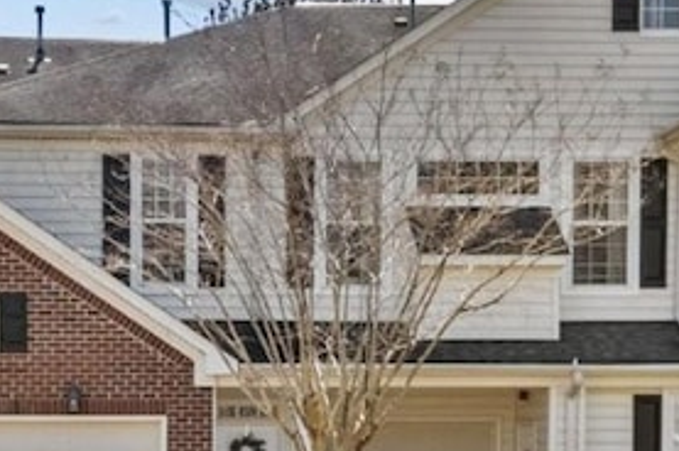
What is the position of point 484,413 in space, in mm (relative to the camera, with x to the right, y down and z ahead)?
(2052, 2670, 18803)

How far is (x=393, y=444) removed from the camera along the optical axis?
1894 cm

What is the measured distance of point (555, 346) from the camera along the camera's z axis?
56.7 ft

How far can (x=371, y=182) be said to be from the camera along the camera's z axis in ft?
43.4

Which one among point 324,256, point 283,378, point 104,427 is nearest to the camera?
point 283,378

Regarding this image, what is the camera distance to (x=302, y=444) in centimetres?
1084

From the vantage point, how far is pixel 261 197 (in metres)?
13.8

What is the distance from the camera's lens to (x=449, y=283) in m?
17.1

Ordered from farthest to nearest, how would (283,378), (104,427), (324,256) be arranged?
(104,427) > (324,256) > (283,378)

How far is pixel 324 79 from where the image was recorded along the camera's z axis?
58.2 feet

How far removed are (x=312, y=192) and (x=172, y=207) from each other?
582 centimetres

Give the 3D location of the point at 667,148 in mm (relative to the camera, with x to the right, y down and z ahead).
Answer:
(4567, -1089, 18258)

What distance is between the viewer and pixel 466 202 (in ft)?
47.3

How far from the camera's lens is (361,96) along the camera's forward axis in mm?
17786

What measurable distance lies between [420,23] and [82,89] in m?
4.90

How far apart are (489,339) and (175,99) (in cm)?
541

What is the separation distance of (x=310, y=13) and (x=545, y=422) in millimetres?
8030

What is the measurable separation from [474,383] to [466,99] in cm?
384

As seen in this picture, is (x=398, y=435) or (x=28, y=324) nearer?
(x=28, y=324)

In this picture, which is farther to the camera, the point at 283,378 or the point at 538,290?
the point at 538,290

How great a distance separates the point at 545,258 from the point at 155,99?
5.81 metres

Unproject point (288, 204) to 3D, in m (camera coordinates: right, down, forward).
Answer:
(-0.47, -0.19, 12.52)
